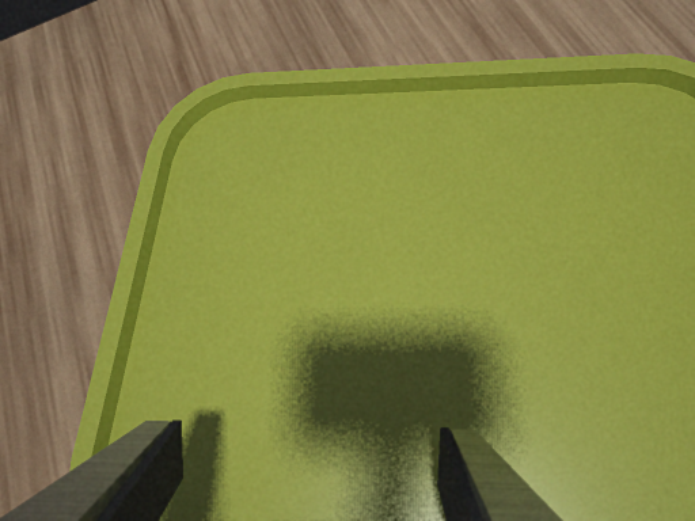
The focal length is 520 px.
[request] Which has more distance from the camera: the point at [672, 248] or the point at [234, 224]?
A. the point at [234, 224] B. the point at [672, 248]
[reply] A
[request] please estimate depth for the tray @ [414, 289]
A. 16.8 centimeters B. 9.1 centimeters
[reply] A
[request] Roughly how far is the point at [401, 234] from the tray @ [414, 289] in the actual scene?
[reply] 2.0 centimeters.
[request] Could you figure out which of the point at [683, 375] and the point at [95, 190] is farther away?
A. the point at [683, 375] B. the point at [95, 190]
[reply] B
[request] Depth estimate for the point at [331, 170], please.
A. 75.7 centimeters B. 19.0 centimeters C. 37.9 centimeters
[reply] B
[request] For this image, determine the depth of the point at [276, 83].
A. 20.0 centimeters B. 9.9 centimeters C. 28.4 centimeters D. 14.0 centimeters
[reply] A
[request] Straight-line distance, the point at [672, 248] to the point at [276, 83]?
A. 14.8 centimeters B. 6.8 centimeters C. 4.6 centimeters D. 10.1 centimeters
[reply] A
